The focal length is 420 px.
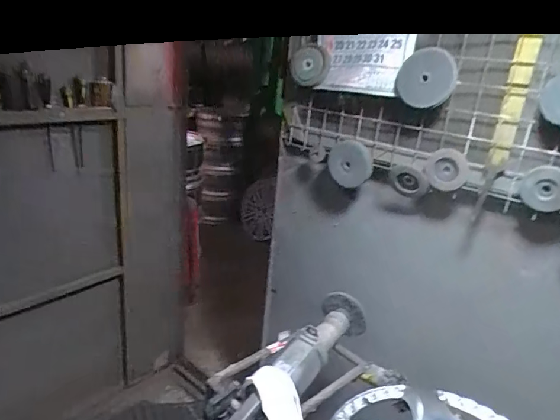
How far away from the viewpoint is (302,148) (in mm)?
1214

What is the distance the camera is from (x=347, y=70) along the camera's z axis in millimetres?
1085

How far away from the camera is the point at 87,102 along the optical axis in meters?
1.234

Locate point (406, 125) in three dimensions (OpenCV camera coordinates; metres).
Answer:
(0.294, -0.197, 0.979)

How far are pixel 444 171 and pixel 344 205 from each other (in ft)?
1.059

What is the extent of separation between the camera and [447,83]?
905 mm

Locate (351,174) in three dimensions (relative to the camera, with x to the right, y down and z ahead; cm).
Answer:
(18.9, -9.4, 112.3)

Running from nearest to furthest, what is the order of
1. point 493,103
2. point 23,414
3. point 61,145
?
point 493,103 → point 61,145 → point 23,414

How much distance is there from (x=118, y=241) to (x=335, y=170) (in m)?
0.828

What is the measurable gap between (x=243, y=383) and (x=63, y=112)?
0.963 meters

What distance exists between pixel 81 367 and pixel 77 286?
1.364ft

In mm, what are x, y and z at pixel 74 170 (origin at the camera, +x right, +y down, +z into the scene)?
(-619, -119, 1275)

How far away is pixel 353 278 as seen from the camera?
4.486 ft

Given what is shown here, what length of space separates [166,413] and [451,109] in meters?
1.440

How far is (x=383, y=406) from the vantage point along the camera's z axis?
899mm

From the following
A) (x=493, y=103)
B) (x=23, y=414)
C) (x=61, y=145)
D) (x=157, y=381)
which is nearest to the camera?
(x=493, y=103)

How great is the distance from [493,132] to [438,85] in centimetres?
15.1

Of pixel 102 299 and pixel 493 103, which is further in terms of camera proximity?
pixel 102 299

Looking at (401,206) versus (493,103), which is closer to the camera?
(493,103)

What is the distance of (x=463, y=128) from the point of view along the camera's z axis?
93.0 centimetres

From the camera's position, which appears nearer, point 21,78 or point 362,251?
point 21,78

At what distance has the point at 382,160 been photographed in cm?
105.9

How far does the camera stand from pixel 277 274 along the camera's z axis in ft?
4.498
